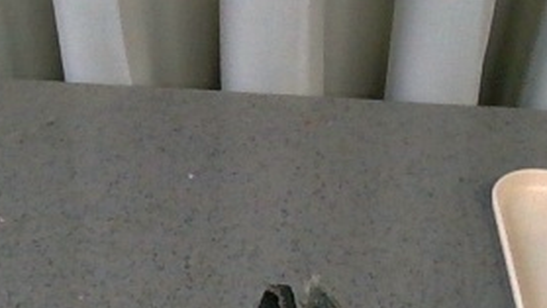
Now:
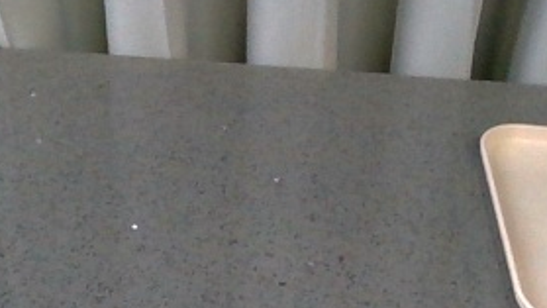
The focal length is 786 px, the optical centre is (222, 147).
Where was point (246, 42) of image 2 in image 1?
[219, 63]
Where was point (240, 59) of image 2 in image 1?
[213, 84]
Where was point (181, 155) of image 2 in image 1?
[138, 216]
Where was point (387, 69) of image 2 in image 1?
[381, 94]
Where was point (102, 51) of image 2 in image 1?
[56, 78]
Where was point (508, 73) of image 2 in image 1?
[521, 95]
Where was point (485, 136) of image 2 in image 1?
[497, 185]
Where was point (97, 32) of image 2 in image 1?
[51, 54]
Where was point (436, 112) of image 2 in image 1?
[438, 150]
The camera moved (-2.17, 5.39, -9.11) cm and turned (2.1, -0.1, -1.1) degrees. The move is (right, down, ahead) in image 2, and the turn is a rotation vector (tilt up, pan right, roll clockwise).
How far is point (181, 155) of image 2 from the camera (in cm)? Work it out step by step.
In image 1: (138, 216)
Lens distortion: small
With the camera's turn undone = (138, 216) rotated by (-2.1, 0.1, 1.1) degrees = (137, 243)
Parallax in y = 243 - 155 = 88 px
Pixels from centre = 243 - 147 = 96 px
Depth = (focal length · move down - pixels from centre · move ahead) / parallax = (786 · 5.39 - 96 · (-9.11)) / 88 = (4236.54 - (-874.56)) / 88 = 5111.1 / 88 = 58.1 cm
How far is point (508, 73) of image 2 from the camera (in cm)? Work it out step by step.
In image 1: (521, 95)
Lens distortion: small
With the camera's turn undone = (521, 95) rotated by (-2.1, 0.1, 1.1) degrees = (523, 130)
Parallax in y = 130 - 73 = 57 px
Pixels from centre = 130 - 147 = -17 px
Depth = (focal length · move down - pixels from centre · move ahead) / parallax = (786 · 5.39 - (-17) · (-9.11)) / 57 = (4236.54 - 154.87) / 57 = 4081.67 / 57 = 71.6 cm
